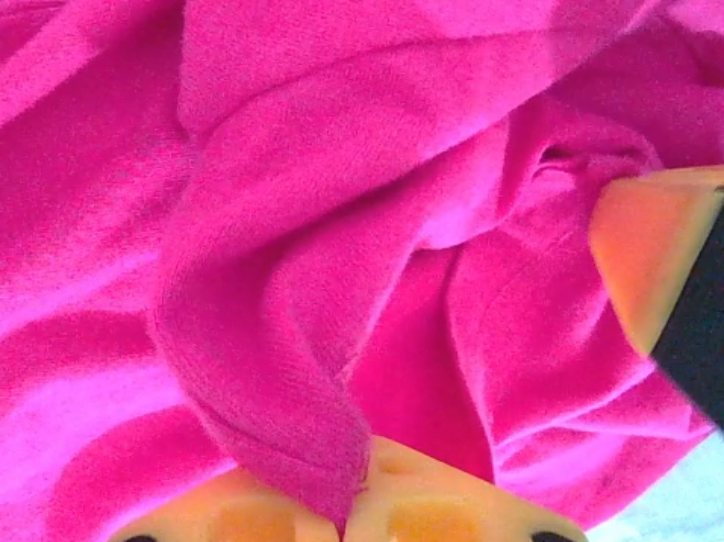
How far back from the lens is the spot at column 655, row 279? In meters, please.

Its depth is about 0.117 meters.

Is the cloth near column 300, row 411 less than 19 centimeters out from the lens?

yep

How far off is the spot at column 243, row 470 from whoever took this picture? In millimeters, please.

78 millimeters or so.

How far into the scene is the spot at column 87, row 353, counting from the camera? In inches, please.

It's about 4.9 inches away.

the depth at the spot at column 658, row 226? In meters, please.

I'd estimate 0.118 meters.

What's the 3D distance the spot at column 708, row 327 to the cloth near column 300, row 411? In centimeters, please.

Close to 7.8 centimeters.

